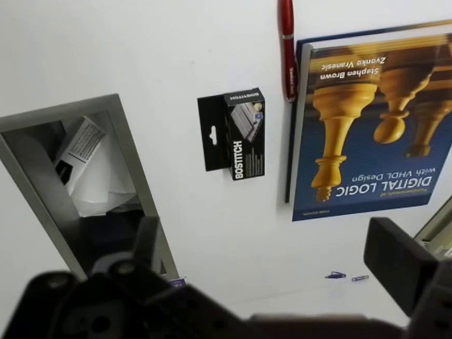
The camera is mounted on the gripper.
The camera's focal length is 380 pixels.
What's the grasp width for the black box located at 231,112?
7.7 cm.
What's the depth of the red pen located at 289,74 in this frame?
43.0 cm.
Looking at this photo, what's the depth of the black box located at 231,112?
43.2 cm.
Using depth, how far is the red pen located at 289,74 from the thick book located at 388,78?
10.3 cm.
